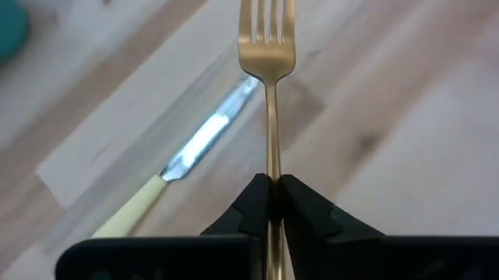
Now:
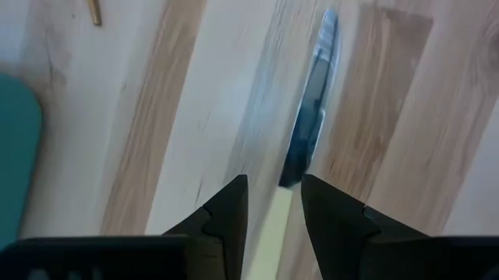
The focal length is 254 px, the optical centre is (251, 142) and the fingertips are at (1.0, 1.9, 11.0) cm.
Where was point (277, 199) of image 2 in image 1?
[150, 183]
